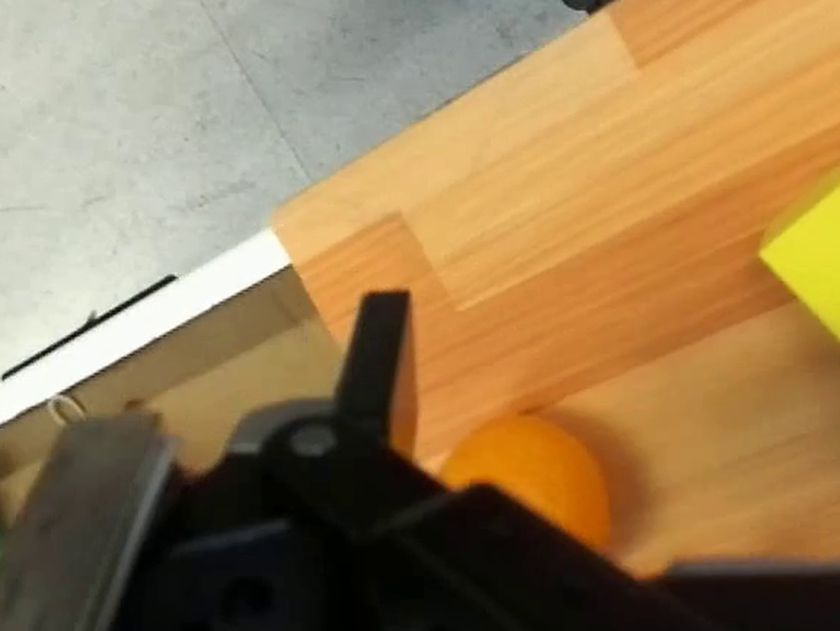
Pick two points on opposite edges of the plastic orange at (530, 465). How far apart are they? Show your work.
Actual size ≈ 3.6 cm
Edges: (465, 438), (610, 500)
Apparent size = sqrt((610 - 465)^2 + (500 - 438)^2) = 158 px
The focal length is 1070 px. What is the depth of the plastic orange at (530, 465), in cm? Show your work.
Distance from the camera = focal length * actual size / apparent size = 1070 * 3.6 / 158 = 24.4 cm
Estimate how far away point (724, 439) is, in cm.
24.2
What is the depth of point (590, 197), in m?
0.24
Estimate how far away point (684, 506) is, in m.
0.25
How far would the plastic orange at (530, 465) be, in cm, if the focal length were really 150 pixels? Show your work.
Distance from the camera = focal length * actual size / apparent size = 150 * 3.6 / 158 = 3.4 cm
